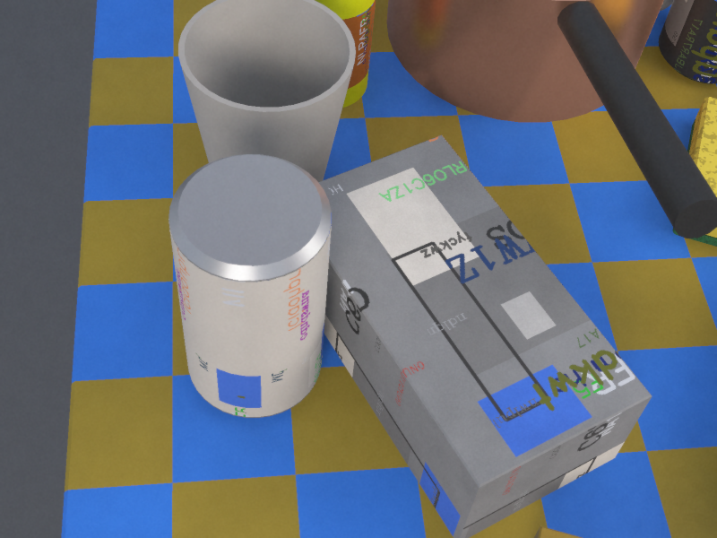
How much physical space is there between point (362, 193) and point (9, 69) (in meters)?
1.43

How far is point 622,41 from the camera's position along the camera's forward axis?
59.3 centimetres

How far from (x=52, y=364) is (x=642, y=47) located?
1040 millimetres

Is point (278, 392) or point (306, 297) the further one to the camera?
point (278, 392)

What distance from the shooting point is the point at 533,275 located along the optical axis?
482 millimetres

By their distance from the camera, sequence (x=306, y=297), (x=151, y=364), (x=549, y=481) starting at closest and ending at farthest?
(x=306, y=297) < (x=549, y=481) < (x=151, y=364)

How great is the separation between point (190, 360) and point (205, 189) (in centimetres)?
9.8

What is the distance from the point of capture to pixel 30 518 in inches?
51.37

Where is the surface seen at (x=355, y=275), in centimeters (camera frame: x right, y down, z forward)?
(-0.1, 0.3, 47.5)

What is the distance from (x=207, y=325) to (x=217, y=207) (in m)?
0.05

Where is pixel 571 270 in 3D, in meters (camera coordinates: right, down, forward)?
(0.116, 0.001, 0.564)

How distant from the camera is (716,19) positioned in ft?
2.01

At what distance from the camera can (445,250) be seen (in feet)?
1.60

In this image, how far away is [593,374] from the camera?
1.485 feet

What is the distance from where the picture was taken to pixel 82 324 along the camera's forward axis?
524 millimetres

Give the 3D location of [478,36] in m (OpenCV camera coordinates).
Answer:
(0.067, -0.131, 0.582)

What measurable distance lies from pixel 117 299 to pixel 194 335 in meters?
0.09

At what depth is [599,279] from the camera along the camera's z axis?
0.56 meters

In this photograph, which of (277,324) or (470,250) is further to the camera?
(470,250)

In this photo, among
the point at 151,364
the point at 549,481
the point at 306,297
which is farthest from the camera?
the point at 151,364

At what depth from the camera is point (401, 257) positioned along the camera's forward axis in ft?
1.58

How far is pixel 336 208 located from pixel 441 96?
0.17 m

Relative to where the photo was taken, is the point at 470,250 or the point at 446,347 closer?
the point at 446,347
